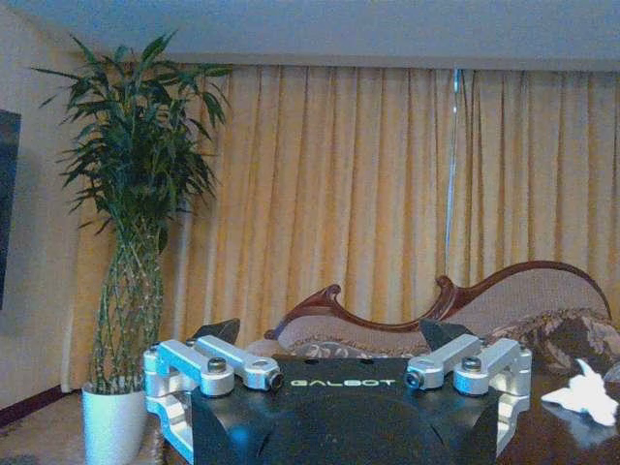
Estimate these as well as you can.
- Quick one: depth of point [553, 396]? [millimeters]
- 608 millimeters
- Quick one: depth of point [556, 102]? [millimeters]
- 2503 millimeters
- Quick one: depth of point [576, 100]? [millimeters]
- 2486 millimeters
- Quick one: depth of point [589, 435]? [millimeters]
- 497 millimeters
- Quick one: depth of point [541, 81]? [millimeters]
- 2522 millimeters
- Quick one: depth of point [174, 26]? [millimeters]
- 2125 millimeters
